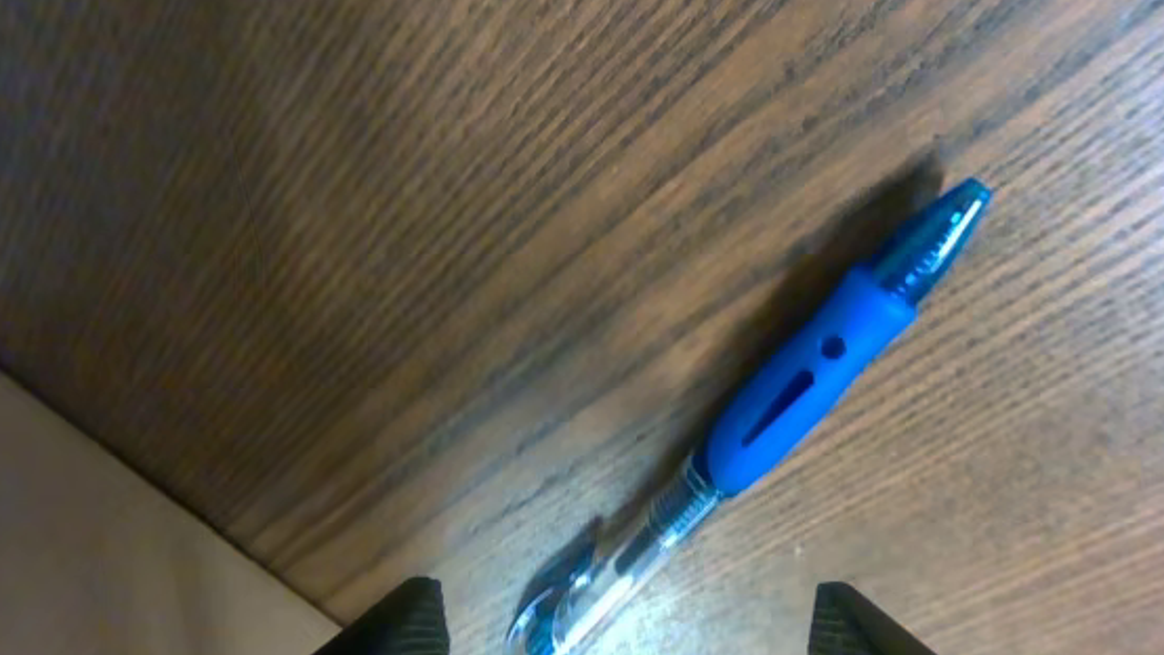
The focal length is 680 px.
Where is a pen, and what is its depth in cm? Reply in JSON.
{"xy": [578, 593], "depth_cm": 13.5}
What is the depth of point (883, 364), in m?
0.106
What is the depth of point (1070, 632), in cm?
12.2
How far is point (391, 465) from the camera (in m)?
0.138
